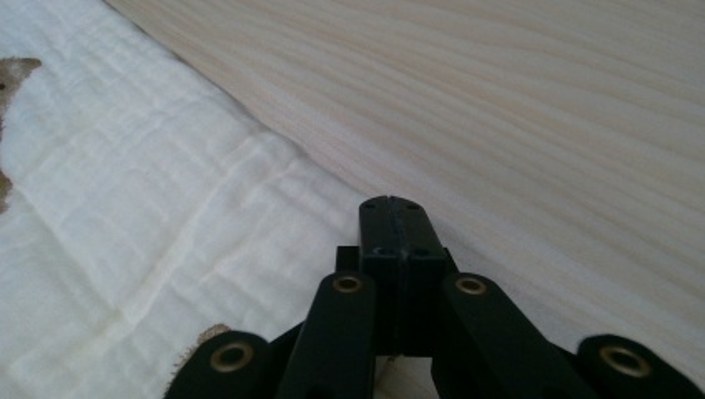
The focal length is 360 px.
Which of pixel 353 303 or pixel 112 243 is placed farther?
pixel 112 243

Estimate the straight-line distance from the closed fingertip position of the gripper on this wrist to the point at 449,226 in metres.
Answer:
0.023

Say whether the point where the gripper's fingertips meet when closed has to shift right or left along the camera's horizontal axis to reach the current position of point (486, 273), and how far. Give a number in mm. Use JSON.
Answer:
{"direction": "right", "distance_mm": 32}

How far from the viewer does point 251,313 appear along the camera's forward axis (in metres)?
0.109

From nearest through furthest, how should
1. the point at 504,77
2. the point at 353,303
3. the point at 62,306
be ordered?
1. the point at 353,303
2. the point at 62,306
3. the point at 504,77

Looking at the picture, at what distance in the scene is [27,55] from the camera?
15.4 cm

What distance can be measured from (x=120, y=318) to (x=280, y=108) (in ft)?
0.289

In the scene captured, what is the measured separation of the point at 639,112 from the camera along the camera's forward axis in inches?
5.06

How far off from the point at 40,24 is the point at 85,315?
138 millimetres

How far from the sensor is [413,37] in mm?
148

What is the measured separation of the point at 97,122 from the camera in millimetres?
139

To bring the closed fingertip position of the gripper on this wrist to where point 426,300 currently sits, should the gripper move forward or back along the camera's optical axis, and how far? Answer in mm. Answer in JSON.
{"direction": "back", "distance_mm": 36}

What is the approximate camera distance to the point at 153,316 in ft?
0.362

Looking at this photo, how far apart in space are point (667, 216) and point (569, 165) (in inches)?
1.28

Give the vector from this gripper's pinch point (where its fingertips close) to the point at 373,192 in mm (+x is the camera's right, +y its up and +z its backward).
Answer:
(-1, 11, -10)

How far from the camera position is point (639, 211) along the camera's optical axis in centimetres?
11.5

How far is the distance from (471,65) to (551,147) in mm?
44

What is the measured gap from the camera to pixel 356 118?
13.4 cm

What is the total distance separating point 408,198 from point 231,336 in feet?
0.247

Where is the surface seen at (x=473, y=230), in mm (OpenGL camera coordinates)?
(39, -10, -116)

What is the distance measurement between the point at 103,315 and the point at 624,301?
157mm

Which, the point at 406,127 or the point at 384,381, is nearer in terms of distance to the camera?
the point at 384,381

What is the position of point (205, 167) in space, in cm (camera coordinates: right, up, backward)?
(-5.2, 1.2, -13.0)

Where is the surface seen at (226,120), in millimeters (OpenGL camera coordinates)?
(-47, 30, -136)

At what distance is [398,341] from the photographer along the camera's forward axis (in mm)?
78

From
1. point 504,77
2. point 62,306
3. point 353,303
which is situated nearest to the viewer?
point 353,303
